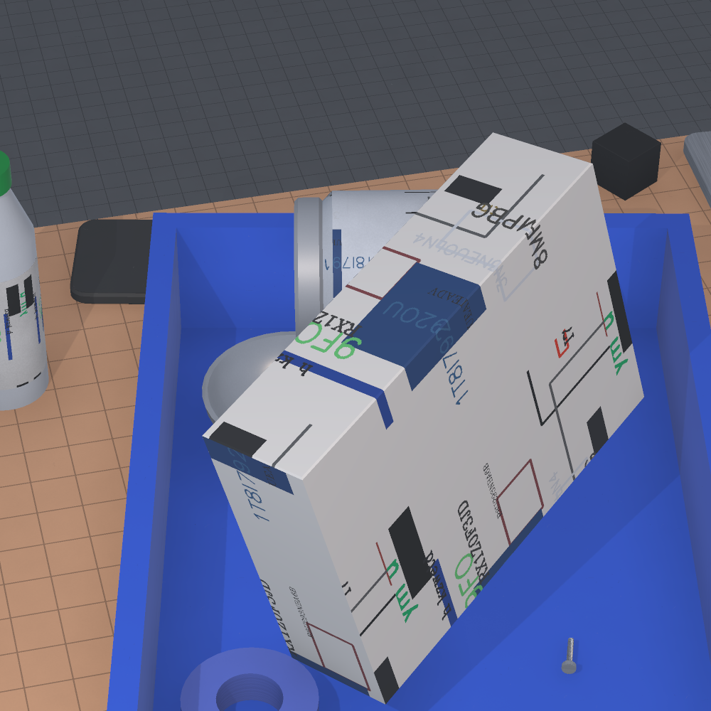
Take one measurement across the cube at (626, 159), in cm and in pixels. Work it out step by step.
Real size ≈ 4.1 cm
Edge pixels: (610, 130), (643, 188)
Size in the image = √((643 − 610)² + (188 − 130)²) = 67 px
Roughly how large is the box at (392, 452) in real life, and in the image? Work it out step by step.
Real size ≈ 24.4 cm
Edge pixels: (269, 600), (601, 204)
Size in the image = √((601 − 269)² + (600 − 204)²) = 517 px
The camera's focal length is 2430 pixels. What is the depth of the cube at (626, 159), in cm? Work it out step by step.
Depth = focal length × real size / size in the image = 2430 × 4.1 / 67 = 148.7 cm
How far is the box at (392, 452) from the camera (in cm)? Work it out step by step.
Depth = focal length × real size / size in the image = 2430 × 24.4 / 517 = 114.7 cm
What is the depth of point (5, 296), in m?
1.291
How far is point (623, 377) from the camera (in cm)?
121.8
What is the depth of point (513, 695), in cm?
118.0
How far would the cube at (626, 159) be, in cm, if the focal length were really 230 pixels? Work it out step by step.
Depth = focal length × real size / size in the image = 230 × 4.1 / 67 = 14.1 cm
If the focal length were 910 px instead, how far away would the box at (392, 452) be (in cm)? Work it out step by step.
Depth = focal length × real size / size in the image = 910 × 24.4 / 517 = 42.9 cm
